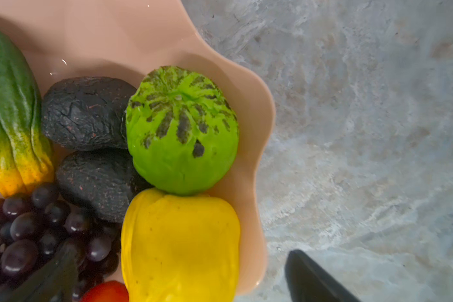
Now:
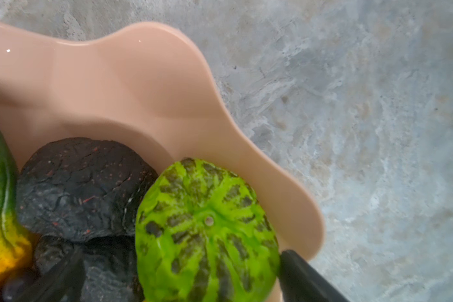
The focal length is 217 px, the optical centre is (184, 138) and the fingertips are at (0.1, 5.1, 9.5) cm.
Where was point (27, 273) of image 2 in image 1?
[50, 185]
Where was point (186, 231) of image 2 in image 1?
[159, 101]
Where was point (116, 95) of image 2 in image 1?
[115, 37]
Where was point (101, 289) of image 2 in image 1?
[106, 186]
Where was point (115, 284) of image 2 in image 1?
[116, 181]
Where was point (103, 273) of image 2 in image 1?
[107, 173]
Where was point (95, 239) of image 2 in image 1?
[101, 150]
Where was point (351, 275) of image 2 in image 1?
[336, 199]
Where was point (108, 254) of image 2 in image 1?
[111, 160]
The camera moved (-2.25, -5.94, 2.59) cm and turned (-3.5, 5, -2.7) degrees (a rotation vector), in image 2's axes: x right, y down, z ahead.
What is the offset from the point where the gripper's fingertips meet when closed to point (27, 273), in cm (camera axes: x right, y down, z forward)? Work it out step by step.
In image 1: (50, 185)
Lens distortion: small
With the camera's turn undone = (50, 185) rotated by (3.5, -5, 2.7) degrees = (22, 167)
Disparity in y = 167 - 273 = -106 px
Pixels from centre = 167 - 138 = 29 px
Depth = (focal length · move down - pixels from centre · move ahead) / disparity = (217 · (-5.94) - 29 · 2.59) / (-106) = (-1288.98 - 75.11) / (-106) = -1364.09 / (-106) = 12.9 cm
Right of the camera ≈ -9.3 cm
Down from the camera ≈ 7.5 cm
Offset = (right, down, depth) - fingertips = (-9.3, 7.5, 12.9) - (0.1, 5.1, 9.5) = (-9.4, 2.4, 3.4) cm
Between the fingers? no
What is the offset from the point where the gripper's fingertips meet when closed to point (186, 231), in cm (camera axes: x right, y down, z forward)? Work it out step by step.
In image 1: (159, 101)
Lens distortion: small
With the camera's turn undone = (159, 101) rotated by (3.5, -5, 2.7) degrees = (141, 85)
Disparity in y = 85 - 231 = -146 px
Pixels from centre = 85 - 138 = -53 px
Depth = (focal length · move down - pixels from centre · move ahead) / disparity = (217 · (-5.94) - (-53) · 2.59) / (-146) = (-1288.98 - (-137.27)) / (-146) = -1151.71 / (-146) = 7.9 cm
Right of the camera ≈ 0.1 cm
Down from the camera ≈ 3.2 cm
Offset = (right, down, depth) - fingertips = (0.1, 3.2, 7.9) - (0.1, 5.1, 9.5) = (0.0, -1.9, -1.6) cm
Between the fingers? no
